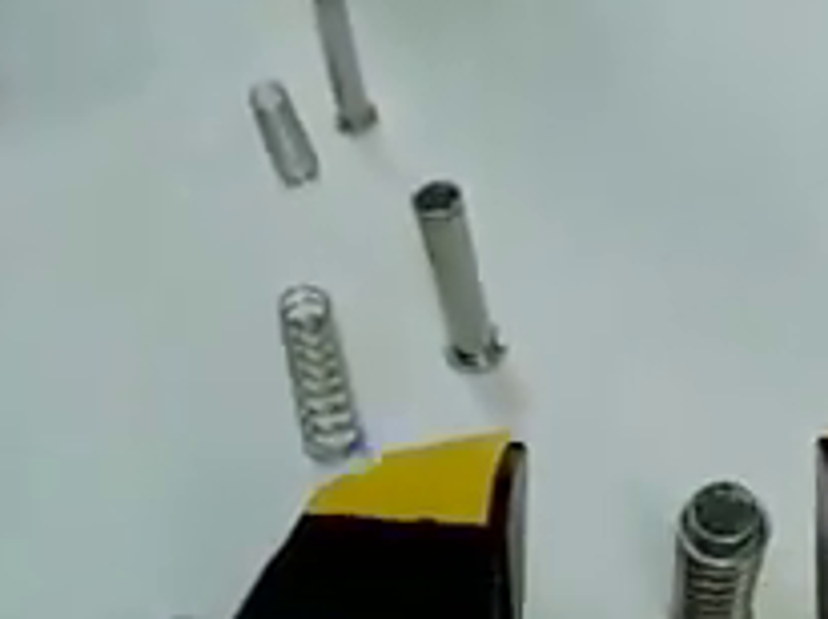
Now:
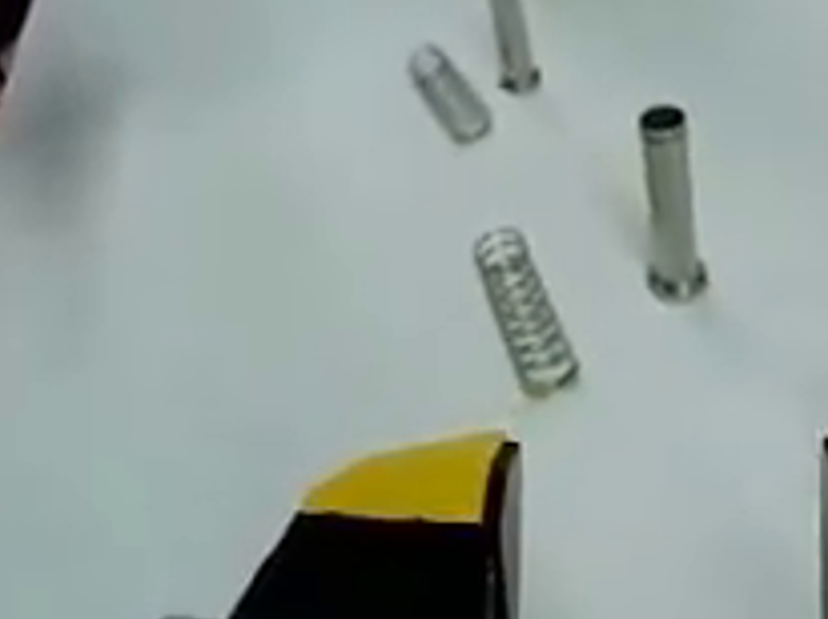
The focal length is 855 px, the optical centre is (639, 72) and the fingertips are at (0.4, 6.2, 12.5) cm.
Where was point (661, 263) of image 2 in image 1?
[454, 334]
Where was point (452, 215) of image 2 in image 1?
[273, 261]
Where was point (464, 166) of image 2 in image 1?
[290, 210]
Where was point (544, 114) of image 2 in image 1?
[375, 158]
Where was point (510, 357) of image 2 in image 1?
[301, 421]
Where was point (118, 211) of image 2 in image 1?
out of view
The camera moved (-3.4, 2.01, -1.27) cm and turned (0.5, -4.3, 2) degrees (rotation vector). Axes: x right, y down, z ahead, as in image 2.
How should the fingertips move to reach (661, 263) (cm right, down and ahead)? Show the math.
Match in image 1: (454, 334)
Lens distortion: small
With the camera's turn undone = (454, 334) rotated by (-0.5, 4.3, -2) degrees = (529, 344)
Shift in x = 529 − 661 = -132 px
Pixels from centre = 529 − 639 = -110 px
Depth = (focal length × move right − pixels from centre × move ahead) ÷ shift = (855 × (-3.4) − (-110) × (-1.27)) ÷ (-132) = (-2907 − 139.7) ÷ (-132) = -3046.7 ÷ (-132) = 23.1 cm
Right of the camera = (x − centre x) × depth ÷ focal length = (661 − 639) × 23.1 ÷ 855 = 0.6 cm
Down from the camera = (y − centre y) × depth ÷ focal length = (263 − 72) × 23.1 ÷ 855 = 5.2 cm
From the fingertips = (right, down, depth) − fingertips = (0.6, 5.2, 23.1) − (0.4, 6.2, 12.5) = (0.2, -1.0, 10.6) cm
Between the fingers? no
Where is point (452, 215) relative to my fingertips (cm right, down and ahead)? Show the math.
Match in image 1: (273, 261)
Lens distortion: too large to triangulate
Estimated depth ≈ 26.7 cm
Right of the camera ≈ -6.0 cm
Down from the camera ≈ 4.6 cm
From the fingertips = (right, down, depth) − fingertips = (-6.0, 4.6, 26.7) − (0.4, 6.2, 12.5) = (-6.4, -1.6, 14.2) cm
Between the fingers? no
